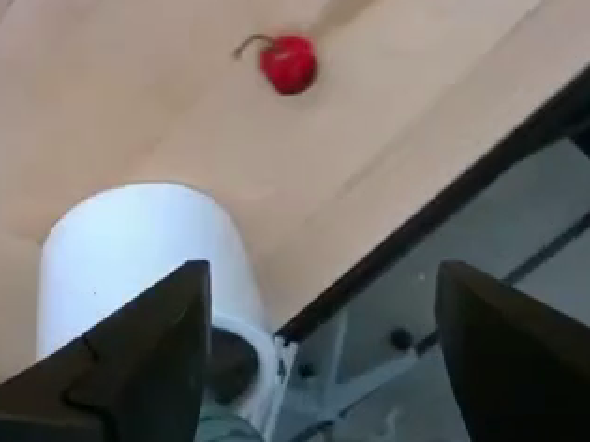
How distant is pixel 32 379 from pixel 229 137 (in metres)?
0.208

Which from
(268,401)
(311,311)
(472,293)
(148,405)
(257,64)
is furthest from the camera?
(311,311)

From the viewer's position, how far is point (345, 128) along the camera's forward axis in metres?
0.280

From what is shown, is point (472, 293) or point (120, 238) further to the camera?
point (120, 238)

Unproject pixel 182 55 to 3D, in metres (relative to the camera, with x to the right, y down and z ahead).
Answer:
(-0.044, -0.065, 0.232)

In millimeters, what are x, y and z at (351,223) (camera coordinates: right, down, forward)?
(30, 1, 326)

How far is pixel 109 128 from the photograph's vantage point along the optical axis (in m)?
0.244

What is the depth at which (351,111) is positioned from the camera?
10.80 inches

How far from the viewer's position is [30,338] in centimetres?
31.5

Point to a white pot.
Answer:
[154,266]

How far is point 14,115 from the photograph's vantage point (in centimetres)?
22.8

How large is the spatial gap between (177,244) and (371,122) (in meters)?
0.105

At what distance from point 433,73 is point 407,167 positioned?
5.4cm

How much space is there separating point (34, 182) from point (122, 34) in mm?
77

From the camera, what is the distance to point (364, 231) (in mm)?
333

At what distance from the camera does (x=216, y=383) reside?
0.856 feet

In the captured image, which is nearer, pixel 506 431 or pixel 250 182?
pixel 506 431

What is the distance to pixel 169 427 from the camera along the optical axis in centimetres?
7.9
